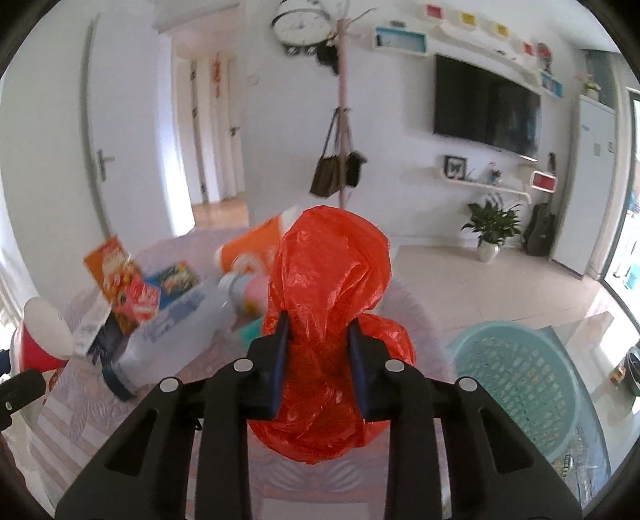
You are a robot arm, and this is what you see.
distance from camera to the spot at pixel column 413, row 164, in feet? No need to be exact. Tell me briefly.
Answer:
Looks like 5 ft.
Estimate the camera's range to the spot at pixel column 215, row 142. (in feet) No need to be exact. Tell me briefly.
Answer:
Looks like 9 ft.
Give me the direct distance from the spot at pixel column 136, row 337 to the spot at pixel column 177, row 194. (in feet) No need to be exact. Tell me briefly.
Answer:
7 ft or so.
Give the 3D distance separating the spot at pixel column 413, row 164 and the spot at pixel column 154, row 235. (in feet) No need to be exact. Tell me briefly.
Answer:
Estimated: 7 ft.
depth from camera for the spot at pixel column 177, row 194
(in feet) No need to be exact. Tell me briefly.
Answer:
I'd estimate 7 ft.
